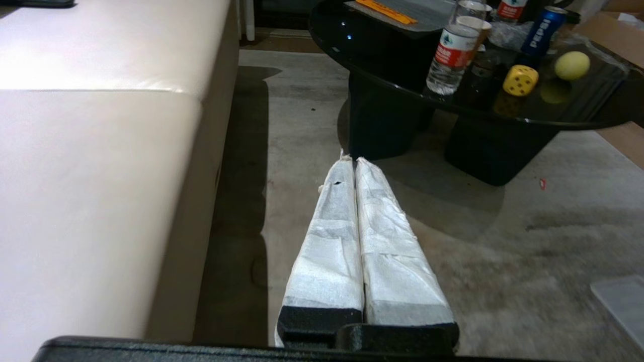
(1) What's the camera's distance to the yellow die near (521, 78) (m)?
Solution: About 0.678 m
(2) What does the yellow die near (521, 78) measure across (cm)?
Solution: About 6.0 cm
